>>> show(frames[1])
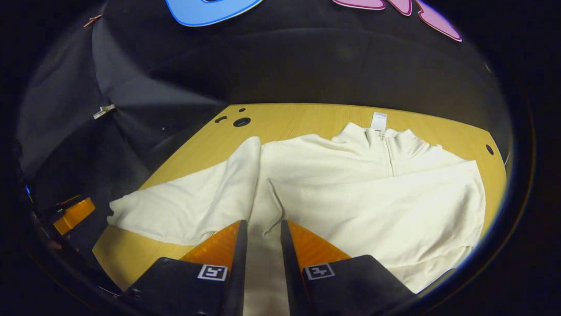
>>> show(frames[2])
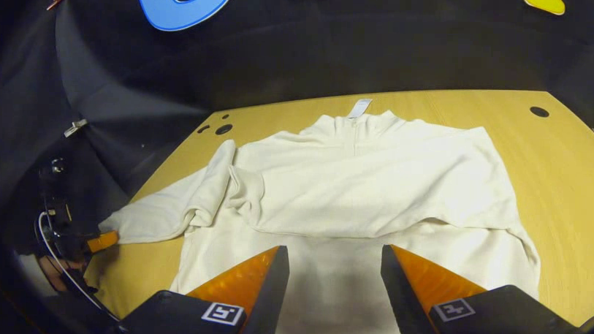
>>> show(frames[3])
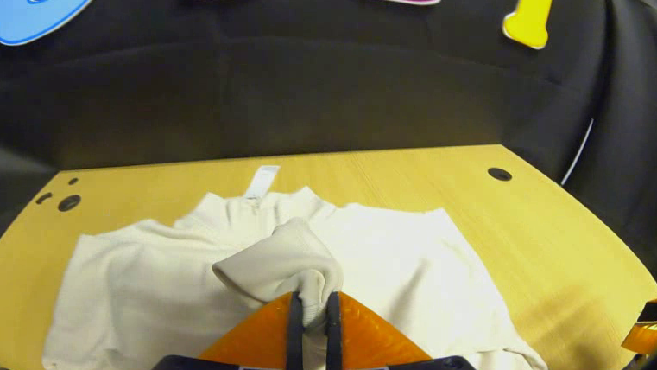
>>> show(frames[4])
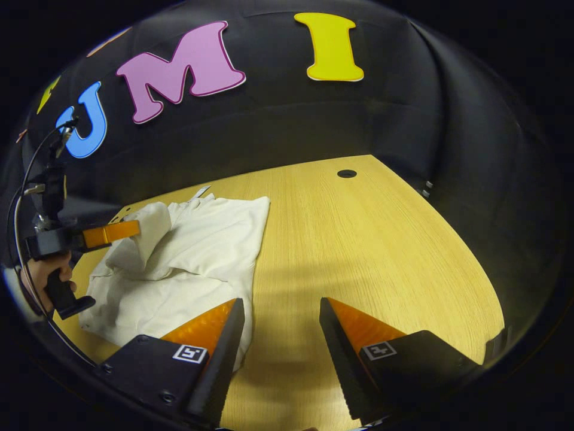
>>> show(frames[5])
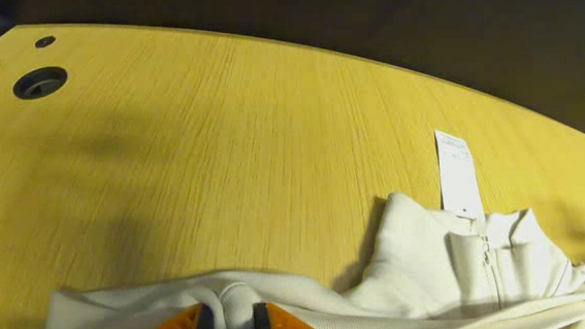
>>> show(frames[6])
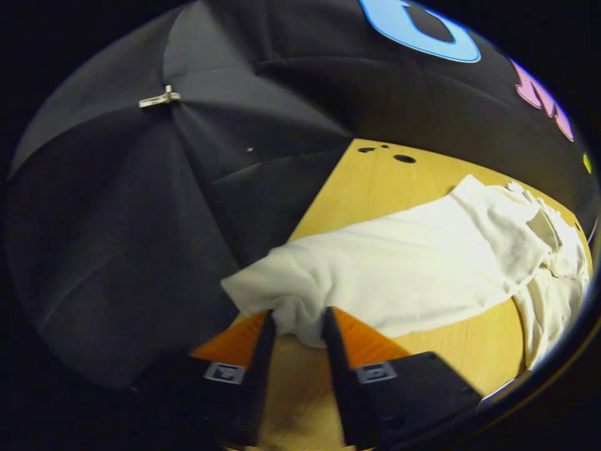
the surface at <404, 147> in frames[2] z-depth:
37.1 centimetres.
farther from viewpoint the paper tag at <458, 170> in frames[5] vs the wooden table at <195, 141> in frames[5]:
The paper tag.
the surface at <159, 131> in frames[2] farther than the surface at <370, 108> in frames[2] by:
19.1 centimetres.
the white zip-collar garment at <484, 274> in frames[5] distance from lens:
19.7 centimetres.
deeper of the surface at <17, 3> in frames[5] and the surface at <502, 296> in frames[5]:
The surface at <17, 3> in frames[5].
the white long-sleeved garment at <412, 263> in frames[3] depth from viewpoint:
29.5 centimetres.
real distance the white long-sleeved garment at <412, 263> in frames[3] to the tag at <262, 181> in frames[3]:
26.5 centimetres.
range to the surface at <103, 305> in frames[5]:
13.0 centimetres.
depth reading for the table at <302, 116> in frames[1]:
44.2 centimetres.
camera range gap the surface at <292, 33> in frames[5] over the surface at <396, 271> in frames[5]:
14.5 centimetres.
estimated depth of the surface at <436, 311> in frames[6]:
12.6 centimetres.
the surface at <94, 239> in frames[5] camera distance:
16.4 centimetres.
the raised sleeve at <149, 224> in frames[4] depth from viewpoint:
29.5 centimetres.
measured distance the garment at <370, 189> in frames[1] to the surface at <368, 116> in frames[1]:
26.5 centimetres.
